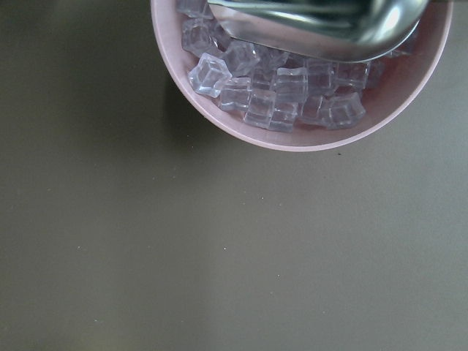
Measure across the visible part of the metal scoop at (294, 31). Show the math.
Real size ≈ 12.8 cm
Edge pixels: (226, 31), (412, 31)
Apparent size = 412 - 226 = 186 px
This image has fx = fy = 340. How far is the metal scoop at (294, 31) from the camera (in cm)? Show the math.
Distance from the camera = focal length × real size / apparent size = 340 × 12.8 / 186 = 23.4 cm
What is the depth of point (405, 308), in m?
0.339
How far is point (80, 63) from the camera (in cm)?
32.7
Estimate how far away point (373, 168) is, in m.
0.330
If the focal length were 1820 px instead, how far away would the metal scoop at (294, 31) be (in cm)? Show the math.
Distance from the camera = focal length × real size / apparent size = 1820 × 12.8 / 186 = 125.2 cm
